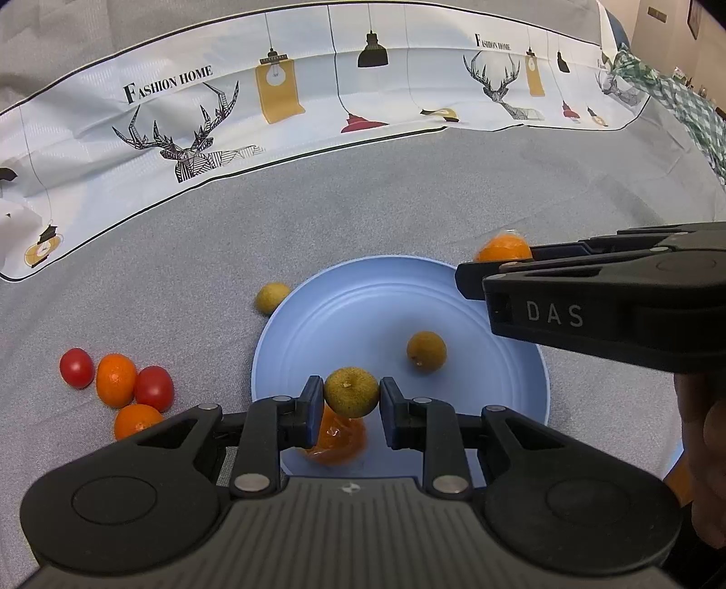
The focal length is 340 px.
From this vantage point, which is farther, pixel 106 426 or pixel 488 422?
pixel 106 426

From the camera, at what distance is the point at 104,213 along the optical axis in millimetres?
331

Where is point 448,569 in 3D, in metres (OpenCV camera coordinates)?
(0.015, 0.041, 0.038)

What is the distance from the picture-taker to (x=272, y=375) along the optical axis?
21.5 centimetres

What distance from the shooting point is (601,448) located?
7.53 inches

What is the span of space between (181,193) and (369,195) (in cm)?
22.2

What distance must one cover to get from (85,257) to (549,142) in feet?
2.441

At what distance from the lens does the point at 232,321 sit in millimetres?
258

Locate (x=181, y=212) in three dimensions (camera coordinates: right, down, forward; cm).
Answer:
(-19.0, -9.9, 32.8)

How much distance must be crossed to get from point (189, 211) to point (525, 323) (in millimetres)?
348

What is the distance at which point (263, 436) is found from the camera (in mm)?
80

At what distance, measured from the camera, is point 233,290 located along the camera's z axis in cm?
27.7

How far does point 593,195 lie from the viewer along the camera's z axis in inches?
15.57

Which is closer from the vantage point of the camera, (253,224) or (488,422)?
(488,422)

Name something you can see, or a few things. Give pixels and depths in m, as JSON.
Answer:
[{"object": "small brownish citrus", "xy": [425, 351], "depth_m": 0.223}, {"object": "blue plate", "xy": [318, 326], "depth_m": 0.248}, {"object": "small yellow citrus", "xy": [271, 297], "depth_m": 0.256}, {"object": "small yellow-green citrus", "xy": [350, 391], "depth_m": 0.134}, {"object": "printed white cloth", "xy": [318, 104], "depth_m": 0.471}, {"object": "wrapped orange", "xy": [338, 442], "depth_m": 0.180}]

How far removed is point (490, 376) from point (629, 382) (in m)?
0.152

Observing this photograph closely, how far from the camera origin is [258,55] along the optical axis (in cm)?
38.0

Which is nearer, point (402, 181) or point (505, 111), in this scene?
point (402, 181)
